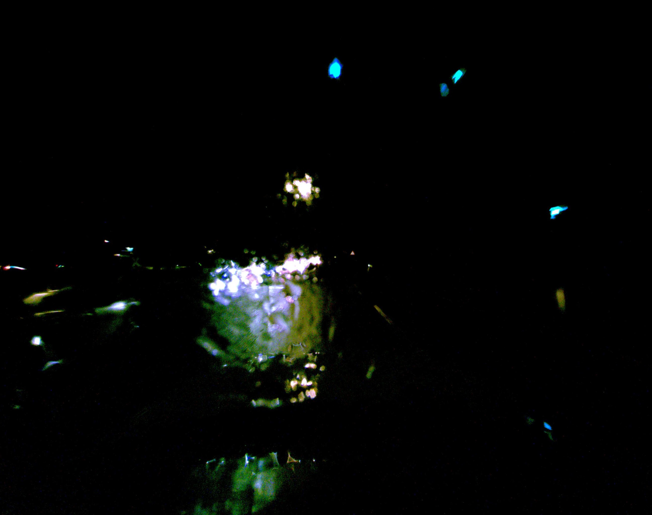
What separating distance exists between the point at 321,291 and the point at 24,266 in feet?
153

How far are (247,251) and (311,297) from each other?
906 centimetres

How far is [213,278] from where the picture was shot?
2302cm

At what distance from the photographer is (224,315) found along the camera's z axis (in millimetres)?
7160

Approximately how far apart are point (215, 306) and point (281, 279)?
1084 cm

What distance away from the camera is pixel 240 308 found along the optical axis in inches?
322

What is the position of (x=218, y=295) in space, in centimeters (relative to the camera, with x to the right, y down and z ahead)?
(-526, 184, 1150)

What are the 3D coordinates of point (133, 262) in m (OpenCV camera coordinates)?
(-13.33, 0.43, 16.51)

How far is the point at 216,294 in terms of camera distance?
1205 cm

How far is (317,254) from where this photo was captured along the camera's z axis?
2578 centimetres

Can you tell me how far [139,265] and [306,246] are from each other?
45.6 ft

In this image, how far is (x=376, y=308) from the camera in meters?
7.90

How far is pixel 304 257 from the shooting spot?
25.6 meters

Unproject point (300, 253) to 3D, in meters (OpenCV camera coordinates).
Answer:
(-3.17, -0.28, 25.48)

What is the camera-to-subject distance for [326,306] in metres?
8.19

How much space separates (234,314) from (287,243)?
18393 mm

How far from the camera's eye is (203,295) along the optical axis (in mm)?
11627
